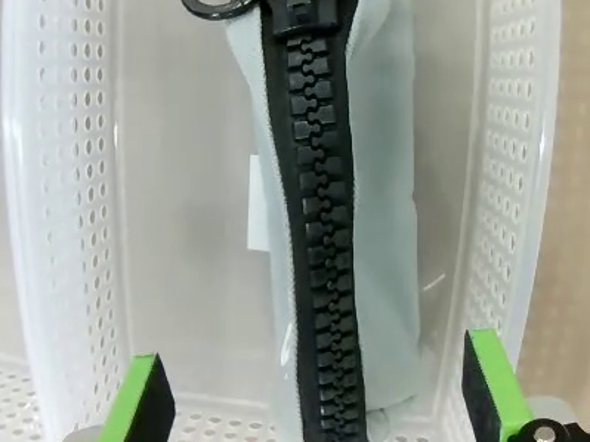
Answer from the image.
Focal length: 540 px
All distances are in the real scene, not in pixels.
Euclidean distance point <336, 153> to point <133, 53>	0.150 meters
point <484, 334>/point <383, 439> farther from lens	point <383, 439>
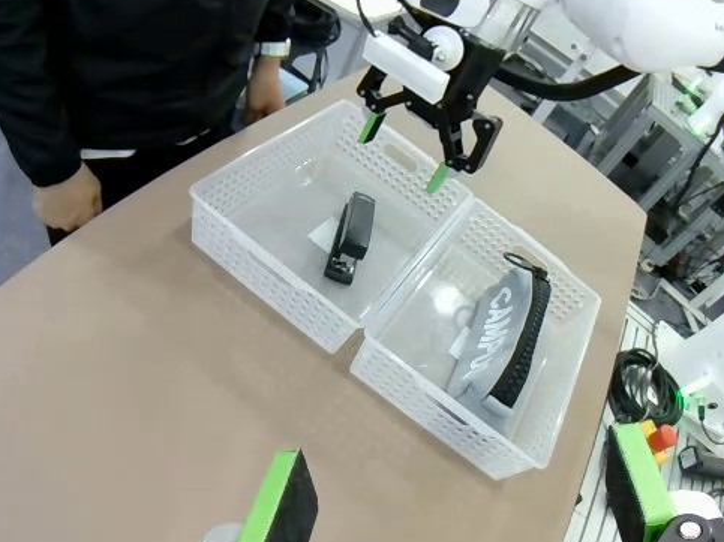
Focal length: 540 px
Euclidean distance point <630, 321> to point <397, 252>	0.585 meters
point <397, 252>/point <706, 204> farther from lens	point <706, 204>
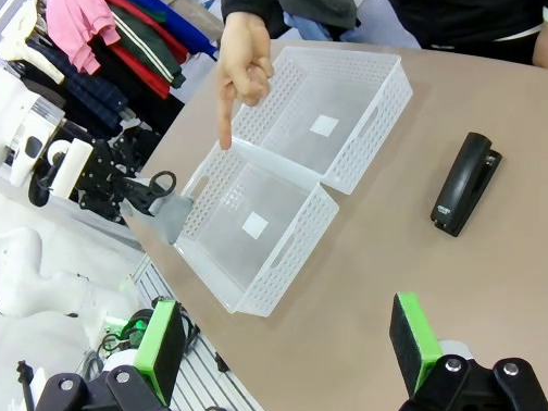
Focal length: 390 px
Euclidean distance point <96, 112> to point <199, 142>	1.230 meters
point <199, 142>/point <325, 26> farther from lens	point <325, 26>
